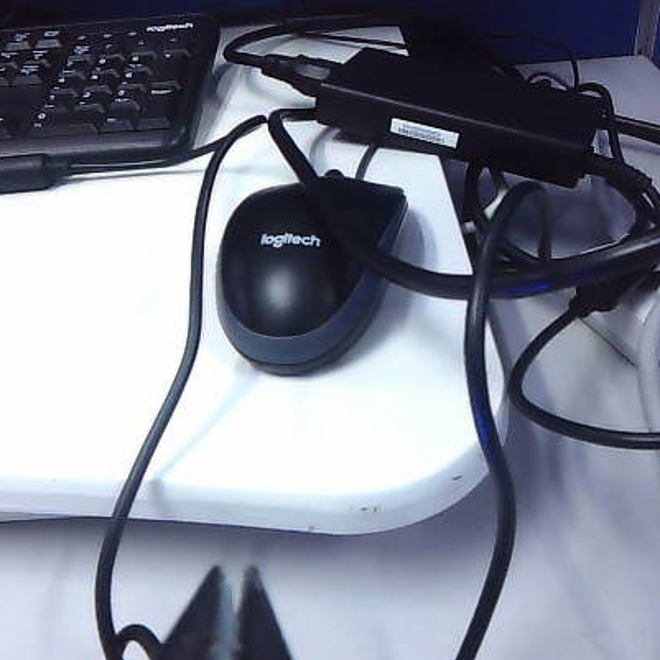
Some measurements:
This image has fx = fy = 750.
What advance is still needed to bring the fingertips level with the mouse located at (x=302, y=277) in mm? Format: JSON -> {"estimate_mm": 138}
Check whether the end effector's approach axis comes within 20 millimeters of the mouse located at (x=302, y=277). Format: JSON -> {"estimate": false}
